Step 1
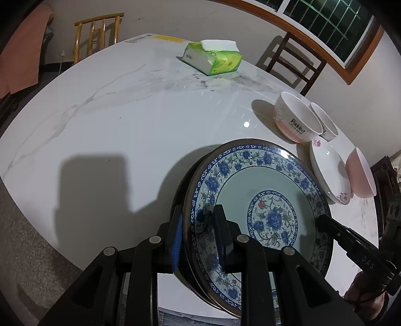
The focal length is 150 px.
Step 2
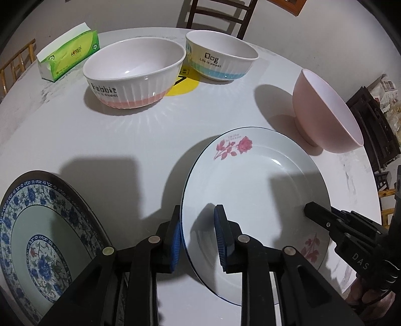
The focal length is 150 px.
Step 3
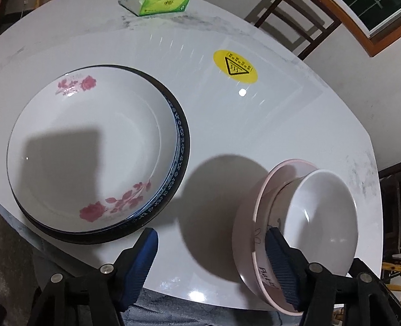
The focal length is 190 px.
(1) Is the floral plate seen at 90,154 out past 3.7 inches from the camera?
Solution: yep
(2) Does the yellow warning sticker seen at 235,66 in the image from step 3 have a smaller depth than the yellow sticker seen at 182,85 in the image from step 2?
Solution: nope
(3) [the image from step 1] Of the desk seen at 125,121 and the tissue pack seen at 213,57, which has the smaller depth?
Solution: the desk
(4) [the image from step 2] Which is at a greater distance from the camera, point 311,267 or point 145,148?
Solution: point 145,148
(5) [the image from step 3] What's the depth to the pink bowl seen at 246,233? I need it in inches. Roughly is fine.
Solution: roughly 5 inches
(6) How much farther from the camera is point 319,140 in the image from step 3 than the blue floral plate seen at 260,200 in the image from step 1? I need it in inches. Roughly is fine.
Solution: 8 inches
